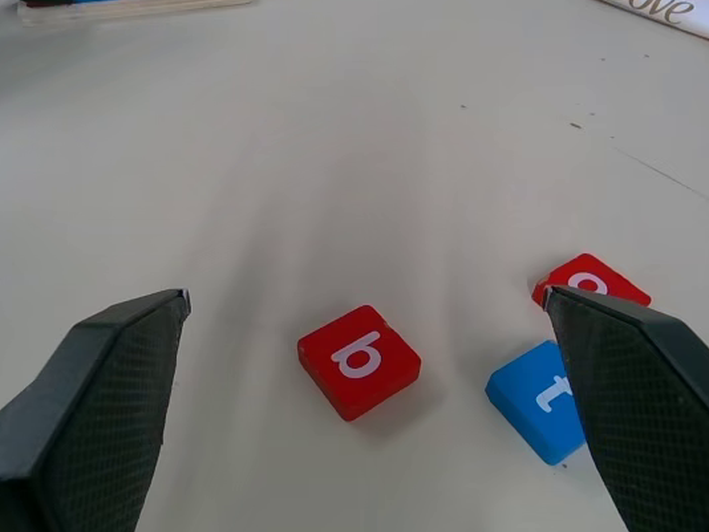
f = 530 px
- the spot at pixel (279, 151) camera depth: 10.4 inches
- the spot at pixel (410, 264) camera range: 8.5 inches
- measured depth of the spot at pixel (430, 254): 8.7 inches
